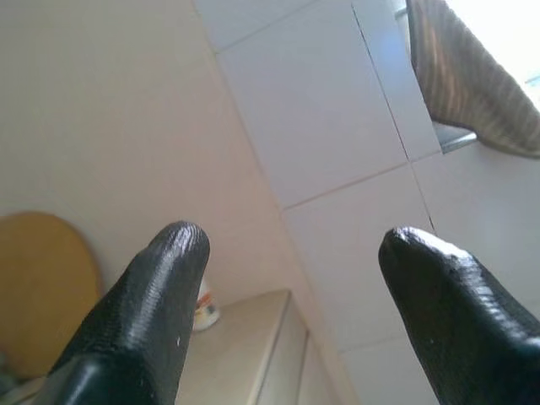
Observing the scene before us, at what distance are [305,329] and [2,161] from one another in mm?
724

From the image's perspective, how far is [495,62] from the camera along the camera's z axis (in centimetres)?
42.7

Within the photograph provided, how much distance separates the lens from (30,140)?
0.728 m

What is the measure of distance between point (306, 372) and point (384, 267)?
0.479 metres

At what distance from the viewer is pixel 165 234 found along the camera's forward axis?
0.089 meters

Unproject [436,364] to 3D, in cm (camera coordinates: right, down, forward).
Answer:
(3.5, 3.5, 7.2)

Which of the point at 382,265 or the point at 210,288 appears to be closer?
the point at 382,265

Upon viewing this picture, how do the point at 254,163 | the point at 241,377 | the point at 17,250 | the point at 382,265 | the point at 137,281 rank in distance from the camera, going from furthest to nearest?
the point at 17,250 → the point at 254,163 → the point at 241,377 → the point at 382,265 → the point at 137,281

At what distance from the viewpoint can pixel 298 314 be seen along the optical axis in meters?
0.592

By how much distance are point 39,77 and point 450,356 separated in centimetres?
88.8

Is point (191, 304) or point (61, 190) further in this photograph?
point (61, 190)

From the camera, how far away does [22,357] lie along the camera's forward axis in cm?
68.6

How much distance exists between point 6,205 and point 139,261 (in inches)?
33.92

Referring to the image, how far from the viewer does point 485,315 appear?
60 mm

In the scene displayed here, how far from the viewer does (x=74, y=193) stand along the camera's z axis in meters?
0.715

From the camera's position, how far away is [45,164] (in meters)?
0.724

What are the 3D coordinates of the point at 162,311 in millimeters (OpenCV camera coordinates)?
(-21, 21, 66)

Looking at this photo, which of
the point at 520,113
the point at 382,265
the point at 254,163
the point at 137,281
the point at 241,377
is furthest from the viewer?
the point at 254,163

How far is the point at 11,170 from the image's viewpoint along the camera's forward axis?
73.5 cm

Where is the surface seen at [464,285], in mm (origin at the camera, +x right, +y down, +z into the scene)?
(37, 16, 66)

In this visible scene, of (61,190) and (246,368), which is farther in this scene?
(61,190)

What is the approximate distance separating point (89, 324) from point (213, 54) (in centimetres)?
58.8
